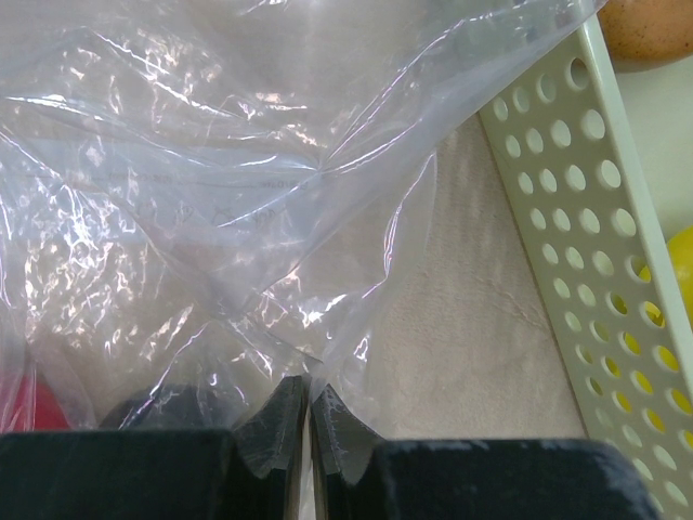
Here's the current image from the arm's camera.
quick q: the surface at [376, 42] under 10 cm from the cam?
no

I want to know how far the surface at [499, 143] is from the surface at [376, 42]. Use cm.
6.5 cm

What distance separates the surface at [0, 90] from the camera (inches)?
6.7 in

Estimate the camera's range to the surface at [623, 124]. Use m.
0.124 m

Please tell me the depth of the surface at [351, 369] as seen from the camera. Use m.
0.204 m

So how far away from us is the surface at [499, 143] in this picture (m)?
0.193 m

